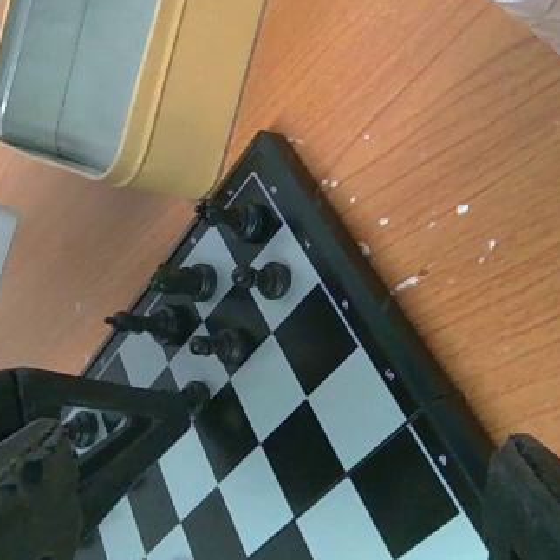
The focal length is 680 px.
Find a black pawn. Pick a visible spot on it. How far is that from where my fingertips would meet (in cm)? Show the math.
Where the fingertips would meet: at (288, 460), depth ~ 9.6 cm
Black pawn: at (269, 280), depth ~ 27.2 cm
Forward = object depth - fingertip depth = 27.2 - 9.6 = 17.6 cm
Right of the fingertips ~ -0.5 cm
Down from the fingertips ~ -1.2 cm
Total distance = sqrt(forward**2 + right**2 + down**2) = sqrt(17.6**2 + (-0.5)**2 + (-1.2)**2) = 17.6 cm
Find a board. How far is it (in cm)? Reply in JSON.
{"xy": [316, 500], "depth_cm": 24.8}
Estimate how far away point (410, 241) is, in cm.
25.6
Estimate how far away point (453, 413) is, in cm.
21.8
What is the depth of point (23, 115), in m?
0.447
